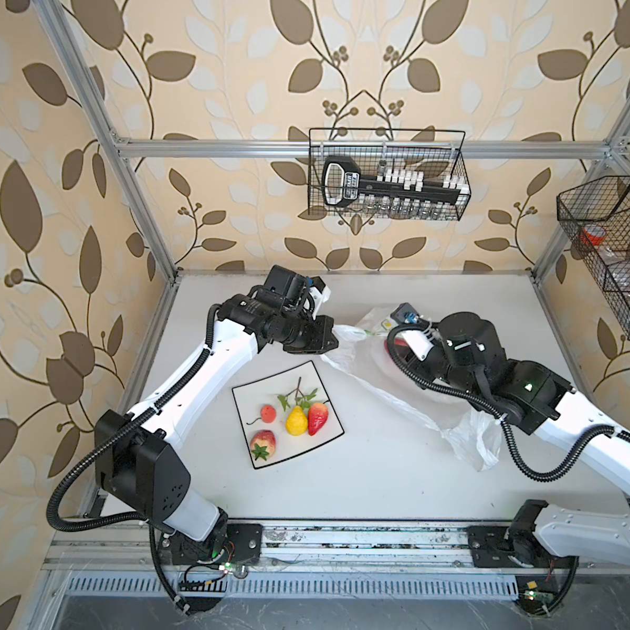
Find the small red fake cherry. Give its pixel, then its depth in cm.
(269, 413), 90.0 cm
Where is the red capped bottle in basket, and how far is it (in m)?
(592, 234), 0.892 m
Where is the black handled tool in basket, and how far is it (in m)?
(343, 182), 0.857 m
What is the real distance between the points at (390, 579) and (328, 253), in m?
0.856
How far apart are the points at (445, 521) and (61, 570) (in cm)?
74.7
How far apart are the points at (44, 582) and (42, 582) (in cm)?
0.3
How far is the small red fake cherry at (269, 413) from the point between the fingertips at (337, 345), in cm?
25.6
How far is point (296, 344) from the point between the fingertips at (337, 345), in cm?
13.1
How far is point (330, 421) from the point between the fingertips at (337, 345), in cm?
22.2
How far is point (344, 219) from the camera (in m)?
1.119
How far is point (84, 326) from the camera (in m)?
0.864
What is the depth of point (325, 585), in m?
0.716
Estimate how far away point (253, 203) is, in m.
1.076
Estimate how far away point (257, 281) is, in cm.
122.4
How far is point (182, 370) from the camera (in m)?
0.488
